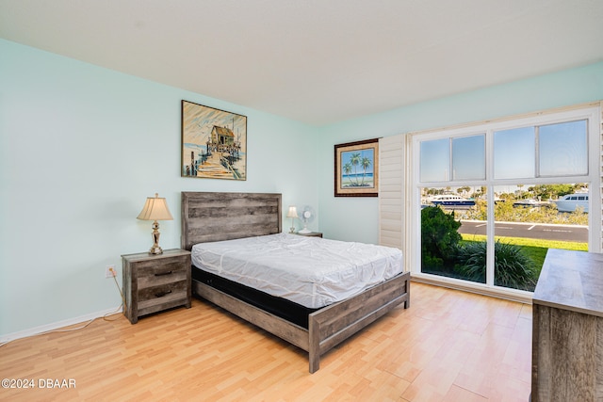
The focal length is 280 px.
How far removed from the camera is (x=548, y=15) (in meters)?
2.08

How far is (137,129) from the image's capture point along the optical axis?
122 inches

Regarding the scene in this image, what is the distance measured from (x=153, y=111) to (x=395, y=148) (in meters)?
3.28

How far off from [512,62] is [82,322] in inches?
195

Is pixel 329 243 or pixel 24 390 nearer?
pixel 24 390

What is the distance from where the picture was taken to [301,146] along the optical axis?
5.07m

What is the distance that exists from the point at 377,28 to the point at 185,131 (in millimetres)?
2454

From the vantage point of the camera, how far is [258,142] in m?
4.35

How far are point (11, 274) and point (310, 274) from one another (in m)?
2.61

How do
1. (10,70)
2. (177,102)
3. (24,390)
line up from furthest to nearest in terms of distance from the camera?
(177,102) > (10,70) > (24,390)

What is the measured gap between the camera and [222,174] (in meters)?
3.87

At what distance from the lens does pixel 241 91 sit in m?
3.55

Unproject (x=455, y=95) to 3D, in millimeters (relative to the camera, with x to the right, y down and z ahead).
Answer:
(2040, -1397, 3682)

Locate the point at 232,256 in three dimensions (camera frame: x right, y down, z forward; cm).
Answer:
(-69, 55, 276)

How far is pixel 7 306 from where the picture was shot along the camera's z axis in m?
2.39

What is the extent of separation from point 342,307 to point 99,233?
2.54m

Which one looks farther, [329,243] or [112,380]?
[329,243]

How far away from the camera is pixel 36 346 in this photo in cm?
228

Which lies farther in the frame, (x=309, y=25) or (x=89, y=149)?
(x=89, y=149)

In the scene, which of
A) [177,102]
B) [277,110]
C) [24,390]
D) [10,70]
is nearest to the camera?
[24,390]

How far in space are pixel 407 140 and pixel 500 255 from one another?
1.93 m

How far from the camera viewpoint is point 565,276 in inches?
53.2

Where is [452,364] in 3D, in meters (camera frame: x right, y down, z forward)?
(1.10, 1.19, 2.03)
